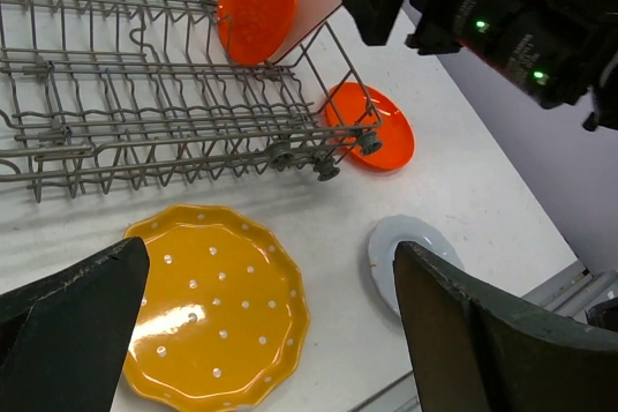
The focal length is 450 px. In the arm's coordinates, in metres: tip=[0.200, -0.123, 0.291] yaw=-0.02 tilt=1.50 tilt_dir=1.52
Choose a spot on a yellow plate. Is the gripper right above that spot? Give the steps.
Yellow plate: at (221, 322)
Where the gripper would land: (121, 399)
Gap right in the image ≈ 0.074 m
Gap up in the image ≈ 0.072 m
Image right, in the arm's axes = (cos(yaw), sin(yaw)) = (cos(-0.02), sin(-0.02)) = (1.000, -0.020)
Image up, in the arm's axes = (-sin(yaw), cos(yaw)) = (0.020, 1.000)
Move = gap right × image right + gap up × image up = 0.074 × (1.000, -0.020) + 0.072 × (0.020, 1.000) = (0.075, 0.071) m
Target = tip + move = (0.200, -0.123) + (0.075, 0.071) = (0.275, -0.052) m
Length of the move = √(0.075² + 0.071²) = 0.103 m
Lined up (within 0.02 m)? 0.103 ≥ 0.02, so no
